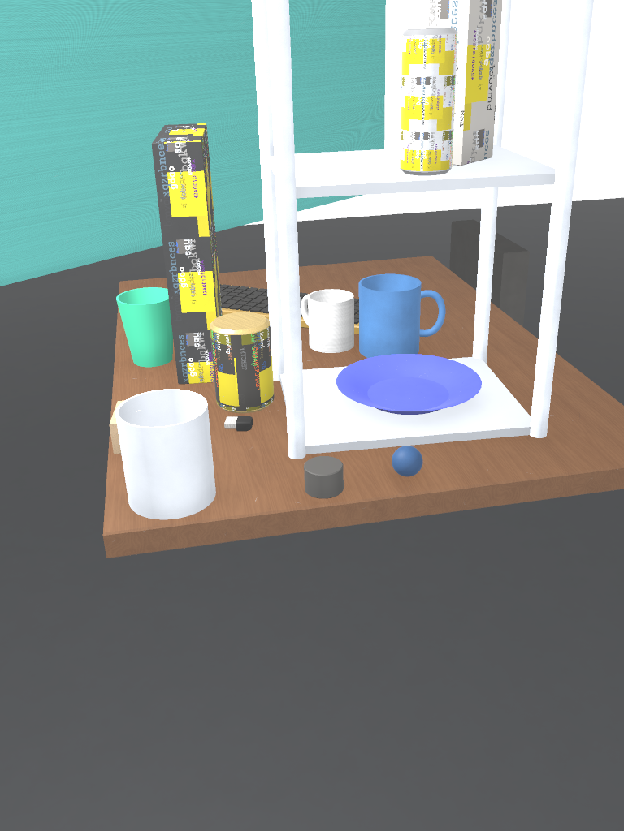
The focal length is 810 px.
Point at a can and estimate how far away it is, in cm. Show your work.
Position in the image: (427, 101)
Edges: (401, 101), (454, 102)
Size in pixels = sqrt((454 - 401)^2 + (102 - 101)^2) = 53 px
Real size: about 5.1 cm
Depth = focal length * real size / size in pixels = 810 * 5.1 / 53 = 77.9 cm
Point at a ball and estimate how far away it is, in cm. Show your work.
Position in the image: (407, 461)
Edges: (396, 472), (417, 450)
Size in pixels = sqrt((417 - 396)^2 + (472 - 450)^2) = 30 px
Real size: about 3.1 cm
Depth = focal length * real size / size in pixels = 810 * 3.1 / 30 = 83.7 cm
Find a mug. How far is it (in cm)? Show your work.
Position in the image: (393, 315)
Edges: (359, 316), (444, 316)
Size in pixels = 444 - 359 = 85 px
Real size: about 12.5 cm
Depth = focal length * real size / size in pixels = 810 * 12.5 / 85 = 119.1 cm
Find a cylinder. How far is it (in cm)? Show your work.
Position in the image: (323, 477)
Edges: (323, 456), (323, 498)
Size in pixels = 498 - 456 = 42 px
Real size: about 4.5 cm
Depth = focal length * real size / size in pixels = 810 * 4.5 / 42 = 86.8 cm
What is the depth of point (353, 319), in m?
1.191
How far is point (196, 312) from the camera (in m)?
1.061
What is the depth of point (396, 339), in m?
1.142
